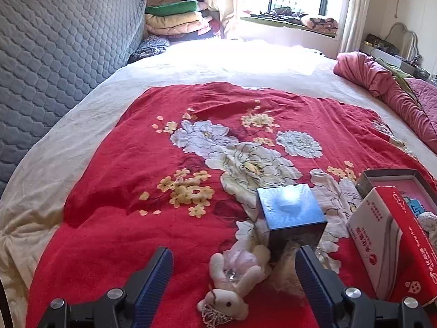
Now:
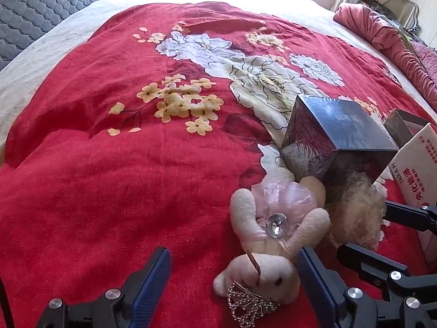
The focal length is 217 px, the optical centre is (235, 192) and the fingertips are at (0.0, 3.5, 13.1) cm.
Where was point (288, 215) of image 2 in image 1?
[239, 269]
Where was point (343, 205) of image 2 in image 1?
[282, 263]
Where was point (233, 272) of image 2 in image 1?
[206, 298]
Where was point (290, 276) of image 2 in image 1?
[237, 303]
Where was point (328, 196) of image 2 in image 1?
[272, 257]
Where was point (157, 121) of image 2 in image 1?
[170, 206]
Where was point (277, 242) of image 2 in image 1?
[231, 284]
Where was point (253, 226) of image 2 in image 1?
[220, 274]
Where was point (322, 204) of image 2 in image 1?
[265, 262]
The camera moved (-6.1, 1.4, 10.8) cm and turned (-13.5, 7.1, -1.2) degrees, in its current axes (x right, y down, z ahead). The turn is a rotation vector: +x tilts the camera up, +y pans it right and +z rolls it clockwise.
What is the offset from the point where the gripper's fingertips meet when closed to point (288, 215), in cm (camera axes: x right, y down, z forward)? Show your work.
Match in image 1: (239, 269)
Lens distortion: small
Without the rotation = (239, 269) rotated by (13.5, -7.1, 1.2) degrees = (211, 215)
Parallax in x = 211 − 288 = -77 px
Pixels from centre = 211 − 235 = -24 px
Depth = (focal length × move right − pixels from centre × move ahead) / parallax = (217 × (-6.1) − (-24) × 10.8) / (-77) = (-1323.7 − (-259.2)) / (-77) = -1064.5 / (-77) = 13.8 cm
Right of the camera = (x − centre x) × depth / focal length = (288 − 235) × 13.8 / 217 = 3.4 cm
Down from the camera = (y − centre y) × depth / focal length = (215 − 192) × 13.8 / 217 = 1.5 cm
From the fingertips = (right, down, depth) − fingertips = (3.4, 1.5, 13.8) − (0.0, 3.5, 13.1) = (3.4, -2.0, 0.7) cm
If I closed now, would that point be between the fingertips? maybe
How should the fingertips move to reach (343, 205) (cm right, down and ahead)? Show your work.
Match in image 1: (282, 263)
Lens distortion: too large to triangulate
Estimated depth ≈ 15.0 cm
Right of the camera ≈ 8.2 cm
Down from the camera ≈ 1.0 cm
From the fingertips = (right, down, depth) − fingertips = (8.2, 1.0, 15.0) − (0.0, 3.5, 13.1) = (8.2, -2.5, 1.9) cm
If I closed now, would that point be between the fingertips? no
